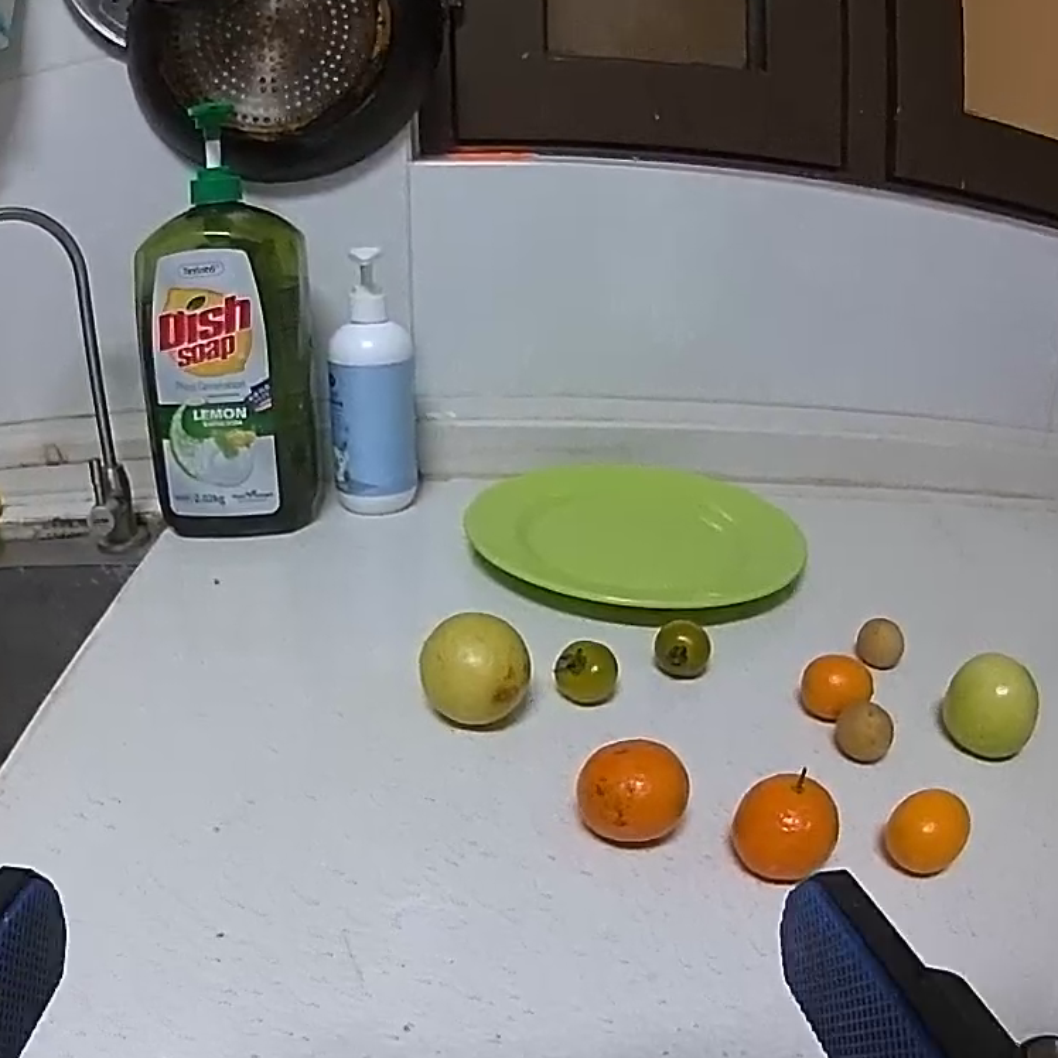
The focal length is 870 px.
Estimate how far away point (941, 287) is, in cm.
59.1
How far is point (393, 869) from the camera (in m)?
0.315
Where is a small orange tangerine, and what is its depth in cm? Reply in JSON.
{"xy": [782, 826], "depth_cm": 28.6}
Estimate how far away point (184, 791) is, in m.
0.355
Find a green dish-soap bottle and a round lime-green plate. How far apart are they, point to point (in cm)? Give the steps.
Green dish-soap bottle: at (224, 321), depth: about 51.2 cm
Round lime-green plate: at (648, 539), depth: about 55.7 cm
Offset across the image: about 30.4 cm
Depth offset = 55.7 - 51.2 = 4.5 cm
Total distance = sqrt(offset across the image^2 + depth offset^2) = sqrt(30.4^2 + 4.5^2) = 30.7 cm
